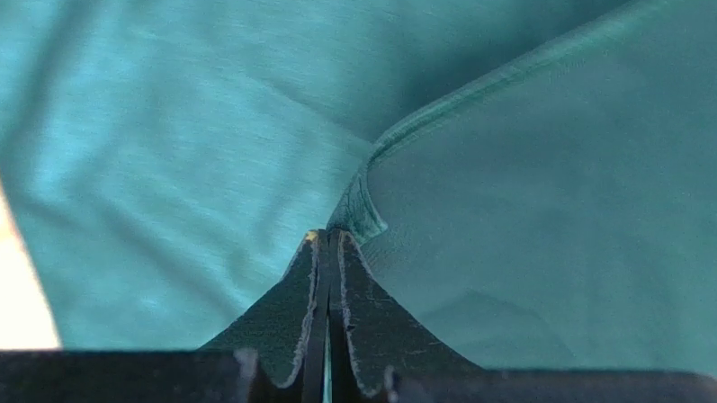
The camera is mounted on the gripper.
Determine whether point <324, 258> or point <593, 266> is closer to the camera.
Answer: Point <324, 258>.
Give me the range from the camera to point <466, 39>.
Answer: 22 centimetres.
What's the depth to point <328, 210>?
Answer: 24 centimetres.
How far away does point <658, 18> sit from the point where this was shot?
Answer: 21 centimetres.
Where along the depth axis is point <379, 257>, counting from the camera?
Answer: 23 centimetres.
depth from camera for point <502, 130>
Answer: 22 centimetres.
